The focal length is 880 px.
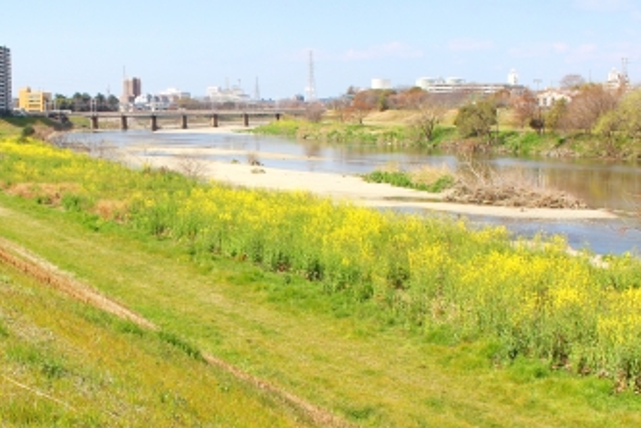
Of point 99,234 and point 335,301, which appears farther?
point 99,234

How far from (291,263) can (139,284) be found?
370cm

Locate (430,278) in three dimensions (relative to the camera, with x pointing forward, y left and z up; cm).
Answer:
(1745, -211, -127)

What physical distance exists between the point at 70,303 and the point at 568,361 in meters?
7.96

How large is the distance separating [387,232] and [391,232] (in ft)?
0.33

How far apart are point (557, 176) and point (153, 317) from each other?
145ft

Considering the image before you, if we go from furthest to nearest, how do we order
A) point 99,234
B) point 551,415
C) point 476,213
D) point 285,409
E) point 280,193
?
point 476,213, point 280,193, point 99,234, point 551,415, point 285,409

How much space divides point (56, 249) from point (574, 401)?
14776 mm

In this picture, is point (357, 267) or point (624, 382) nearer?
point (624, 382)

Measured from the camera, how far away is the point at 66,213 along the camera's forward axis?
29.0m

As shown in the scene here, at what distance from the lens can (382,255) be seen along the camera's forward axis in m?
19.3

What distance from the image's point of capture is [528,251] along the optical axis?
64.6 ft

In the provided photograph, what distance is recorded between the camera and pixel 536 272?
16.5 meters

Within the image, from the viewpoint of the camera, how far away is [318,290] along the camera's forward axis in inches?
757

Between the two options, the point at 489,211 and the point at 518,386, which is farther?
the point at 489,211

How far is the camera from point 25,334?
9.45 m

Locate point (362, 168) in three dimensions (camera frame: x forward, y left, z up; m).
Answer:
(63.62, -2.92, 3.16)

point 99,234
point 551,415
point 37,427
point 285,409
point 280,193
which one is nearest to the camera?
point 37,427

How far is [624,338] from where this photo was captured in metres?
13.7

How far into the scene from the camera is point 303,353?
605 inches

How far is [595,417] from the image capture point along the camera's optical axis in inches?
499

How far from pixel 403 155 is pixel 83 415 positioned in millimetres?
75631

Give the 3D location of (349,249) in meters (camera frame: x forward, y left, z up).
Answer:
(19.95, -0.63, -0.81)
